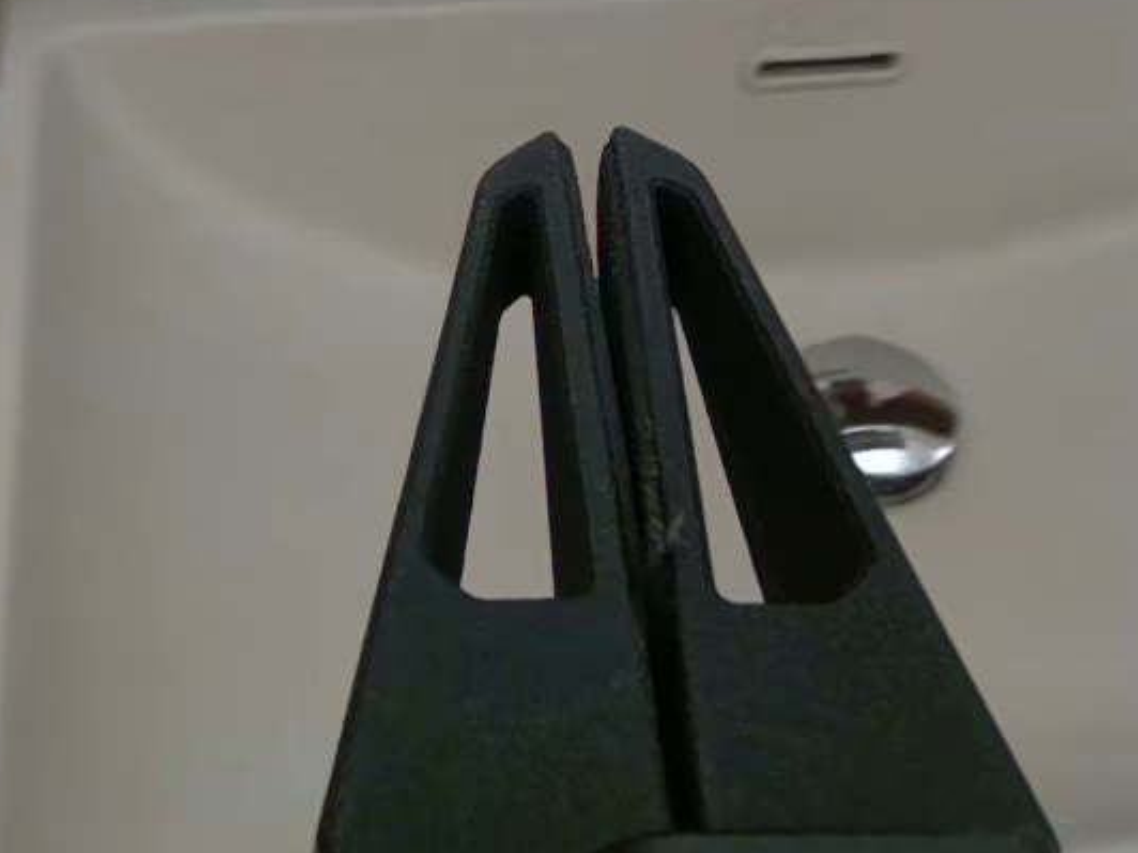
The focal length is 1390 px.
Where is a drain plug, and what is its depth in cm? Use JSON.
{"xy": [882, 388], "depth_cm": 51.2}
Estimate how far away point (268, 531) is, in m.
0.43
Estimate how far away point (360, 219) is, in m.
0.52
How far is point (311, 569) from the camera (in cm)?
42.9
